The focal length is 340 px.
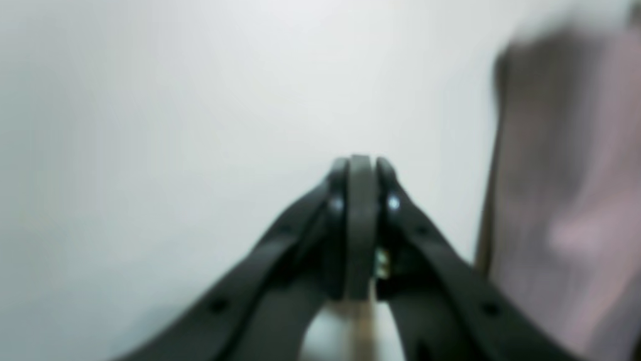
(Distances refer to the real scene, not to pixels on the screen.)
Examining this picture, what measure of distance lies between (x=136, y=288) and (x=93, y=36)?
0.301ft

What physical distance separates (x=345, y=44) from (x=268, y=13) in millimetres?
30

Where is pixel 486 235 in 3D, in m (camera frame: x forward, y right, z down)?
(0.152, 0.078, 0.026)

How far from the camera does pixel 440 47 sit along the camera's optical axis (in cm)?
14.0

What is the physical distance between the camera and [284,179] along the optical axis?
0.138 m

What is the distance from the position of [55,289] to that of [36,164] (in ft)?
0.152

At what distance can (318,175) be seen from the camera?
0.139m

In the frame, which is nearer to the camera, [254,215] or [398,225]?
[398,225]

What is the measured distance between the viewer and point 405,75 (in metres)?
0.139

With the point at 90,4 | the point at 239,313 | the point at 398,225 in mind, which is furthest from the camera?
the point at 90,4

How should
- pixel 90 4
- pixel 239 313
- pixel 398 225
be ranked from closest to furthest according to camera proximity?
1. pixel 239 313
2. pixel 398 225
3. pixel 90 4

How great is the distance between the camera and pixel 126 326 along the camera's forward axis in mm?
138

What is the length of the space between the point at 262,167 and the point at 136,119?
0.047 m

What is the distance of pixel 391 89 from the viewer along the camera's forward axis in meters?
0.139

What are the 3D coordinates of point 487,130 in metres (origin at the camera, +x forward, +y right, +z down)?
(0.146, 0.074, -0.022)

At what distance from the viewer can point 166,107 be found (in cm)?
13.1

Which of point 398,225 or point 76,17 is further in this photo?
point 76,17

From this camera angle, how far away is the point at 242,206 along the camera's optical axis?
0.138 meters

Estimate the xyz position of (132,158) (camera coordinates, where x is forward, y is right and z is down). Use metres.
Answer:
(0.132, -0.067, -0.008)

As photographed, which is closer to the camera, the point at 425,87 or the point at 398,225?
the point at 398,225

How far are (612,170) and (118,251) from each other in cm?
19.4

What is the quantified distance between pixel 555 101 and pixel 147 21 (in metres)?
0.157

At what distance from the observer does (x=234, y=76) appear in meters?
0.132
